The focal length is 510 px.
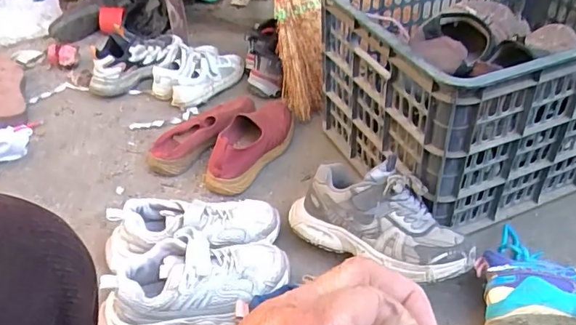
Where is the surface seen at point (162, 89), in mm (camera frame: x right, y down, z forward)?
(-256, -149, 1040)

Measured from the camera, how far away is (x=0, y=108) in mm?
1041

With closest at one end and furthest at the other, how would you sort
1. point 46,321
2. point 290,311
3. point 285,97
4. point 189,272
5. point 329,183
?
point 290,311
point 46,321
point 189,272
point 329,183
point 285,97

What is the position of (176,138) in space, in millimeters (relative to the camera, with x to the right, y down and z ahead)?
(-199, -43, 913)

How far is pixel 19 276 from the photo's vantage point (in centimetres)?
27.5

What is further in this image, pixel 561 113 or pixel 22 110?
pixel 22 110

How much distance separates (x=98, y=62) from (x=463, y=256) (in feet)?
2.705

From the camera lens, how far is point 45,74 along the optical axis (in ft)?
3.875

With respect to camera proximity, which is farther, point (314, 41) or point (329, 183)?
point (314, 41)

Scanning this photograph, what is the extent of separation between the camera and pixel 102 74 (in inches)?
42.47

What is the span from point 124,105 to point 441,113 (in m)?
0.703

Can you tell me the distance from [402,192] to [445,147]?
8.0 centimetres

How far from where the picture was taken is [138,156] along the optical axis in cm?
91.5

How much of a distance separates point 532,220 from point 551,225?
2.7cm

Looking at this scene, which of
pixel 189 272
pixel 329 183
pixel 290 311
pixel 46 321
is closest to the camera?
pixel 290 311

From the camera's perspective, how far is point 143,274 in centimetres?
64.8

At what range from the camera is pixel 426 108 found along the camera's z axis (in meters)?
0.614

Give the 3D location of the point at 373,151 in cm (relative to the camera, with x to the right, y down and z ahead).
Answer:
(13.4, -1.7, 79.4)

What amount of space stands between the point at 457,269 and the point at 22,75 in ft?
3.404

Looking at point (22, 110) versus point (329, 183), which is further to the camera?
point (22, 110)

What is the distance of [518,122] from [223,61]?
0.666 metres

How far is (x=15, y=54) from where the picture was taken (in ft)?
4.123

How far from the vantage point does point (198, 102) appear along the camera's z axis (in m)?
1.029
